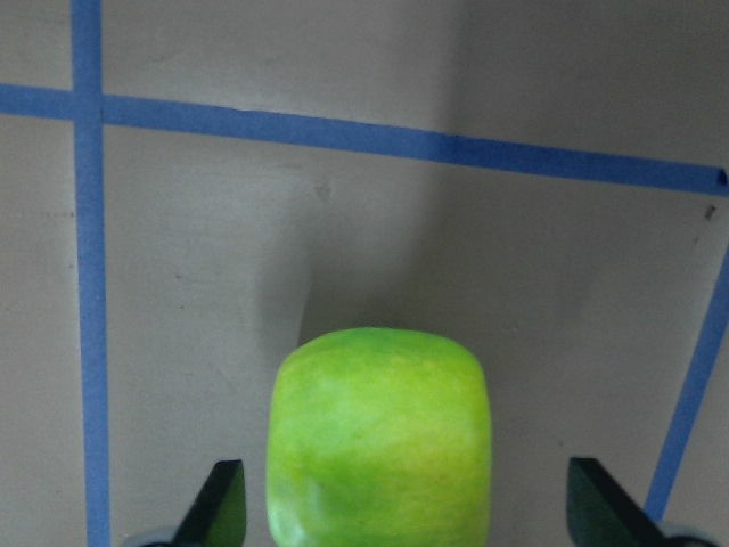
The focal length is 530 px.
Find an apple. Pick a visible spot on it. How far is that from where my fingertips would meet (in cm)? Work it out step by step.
Where the fingertips would meet: pixel (408, 464), depth ≈ 16.0 cm
Apple: pixel (378, 458), depth ≈ 14.4 cm
Ahead = object depth - fingertip depth = 14.4 - 16.0 = -1.6 cm
Right of the fingertips ≈ -0.9 cm
Down from the fingertips ≈ -0.8 cm
Straight-line distance = √(ahead² + right² + down²) = √((-1.6)² + (-0.9)² + (-0.8)²) = 2.0 cm
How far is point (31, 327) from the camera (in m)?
0.204
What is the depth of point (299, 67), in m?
0.178
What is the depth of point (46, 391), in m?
0.211
